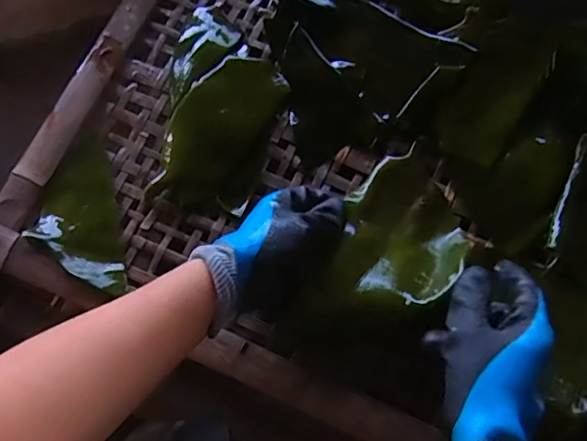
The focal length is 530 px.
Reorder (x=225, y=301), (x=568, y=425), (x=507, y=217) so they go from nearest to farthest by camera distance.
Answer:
(x=225, y=301) < (x=568, y=425) < (x=507, y=217)

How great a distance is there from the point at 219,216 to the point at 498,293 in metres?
0.26

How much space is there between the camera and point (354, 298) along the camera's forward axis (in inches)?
18.43

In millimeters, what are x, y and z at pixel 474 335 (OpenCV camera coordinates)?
(126, 80, 368)

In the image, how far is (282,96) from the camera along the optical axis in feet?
1.75

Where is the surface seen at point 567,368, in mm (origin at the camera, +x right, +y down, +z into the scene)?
(242, 130, 466)

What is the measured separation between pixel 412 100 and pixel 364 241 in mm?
156

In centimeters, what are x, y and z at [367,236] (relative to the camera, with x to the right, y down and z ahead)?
(6.7, 1.5, 48.1)

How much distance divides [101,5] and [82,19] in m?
0.03

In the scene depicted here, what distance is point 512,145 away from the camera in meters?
0.53

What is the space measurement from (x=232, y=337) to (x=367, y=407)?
136 mm

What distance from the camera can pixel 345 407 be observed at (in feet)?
1.55

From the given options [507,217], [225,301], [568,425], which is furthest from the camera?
[507,217]

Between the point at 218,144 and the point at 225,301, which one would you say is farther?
the point at 218,144

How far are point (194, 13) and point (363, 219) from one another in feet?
0.96

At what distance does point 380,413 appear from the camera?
469mm

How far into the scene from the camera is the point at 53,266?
1.634ft

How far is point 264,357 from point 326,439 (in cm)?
9.6

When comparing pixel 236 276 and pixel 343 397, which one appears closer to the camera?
pixel 236 276

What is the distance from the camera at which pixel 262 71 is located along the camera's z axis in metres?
0.53

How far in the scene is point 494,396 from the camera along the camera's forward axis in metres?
0.34

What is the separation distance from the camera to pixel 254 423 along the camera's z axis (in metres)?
0.50

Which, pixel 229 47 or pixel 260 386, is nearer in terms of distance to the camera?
pixel 260 386
